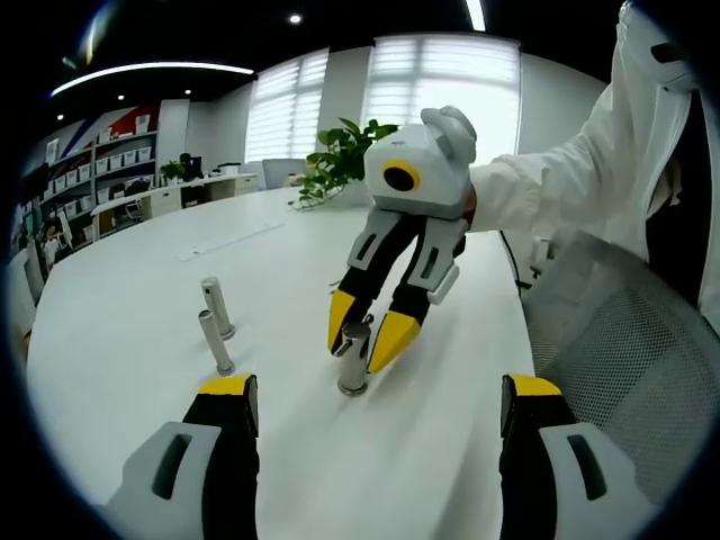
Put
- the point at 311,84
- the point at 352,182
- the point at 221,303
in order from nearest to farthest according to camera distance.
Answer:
1. the point at 221,303
2. the point at 352,182
3. the point at 311,84

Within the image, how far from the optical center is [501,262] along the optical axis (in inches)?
20.71

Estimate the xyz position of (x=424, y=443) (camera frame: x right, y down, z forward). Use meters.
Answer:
(0.037, 0.126, 0.143)

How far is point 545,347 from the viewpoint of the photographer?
0.273m

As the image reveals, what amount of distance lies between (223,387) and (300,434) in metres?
0.092

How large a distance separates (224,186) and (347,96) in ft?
6.507

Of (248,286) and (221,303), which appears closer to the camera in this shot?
(221,303)

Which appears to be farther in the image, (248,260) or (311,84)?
(311,84)

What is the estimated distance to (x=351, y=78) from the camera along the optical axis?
2164 millimetres

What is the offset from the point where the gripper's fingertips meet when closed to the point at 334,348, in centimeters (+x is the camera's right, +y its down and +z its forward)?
(-3.4, -0.2, 6.0)

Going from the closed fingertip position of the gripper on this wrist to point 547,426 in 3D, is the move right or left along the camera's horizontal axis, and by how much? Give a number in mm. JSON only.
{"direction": "right", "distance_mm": 56}

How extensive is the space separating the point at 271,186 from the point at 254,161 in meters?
2.582

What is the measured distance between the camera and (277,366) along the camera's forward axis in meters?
0.195

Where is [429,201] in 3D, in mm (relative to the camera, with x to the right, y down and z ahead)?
(39, -53, 166)

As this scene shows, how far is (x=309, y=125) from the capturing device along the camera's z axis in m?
2.712

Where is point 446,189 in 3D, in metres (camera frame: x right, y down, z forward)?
(0.048, -0.058, 0.150)

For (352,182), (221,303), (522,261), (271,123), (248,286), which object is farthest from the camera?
(271,123)

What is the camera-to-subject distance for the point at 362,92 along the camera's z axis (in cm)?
219.1

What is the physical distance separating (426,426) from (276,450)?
0.377 feet

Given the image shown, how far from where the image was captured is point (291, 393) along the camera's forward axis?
0.172 m

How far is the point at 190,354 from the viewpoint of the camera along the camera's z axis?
17.7cm

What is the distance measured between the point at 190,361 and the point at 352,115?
2.927 m

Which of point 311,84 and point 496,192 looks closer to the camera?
point 496,192

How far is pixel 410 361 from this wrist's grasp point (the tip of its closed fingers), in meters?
0.115

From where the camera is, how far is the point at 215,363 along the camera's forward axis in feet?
0.586

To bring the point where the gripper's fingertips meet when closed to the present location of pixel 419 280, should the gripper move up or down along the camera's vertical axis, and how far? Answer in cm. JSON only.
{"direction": "up", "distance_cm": 5.4}
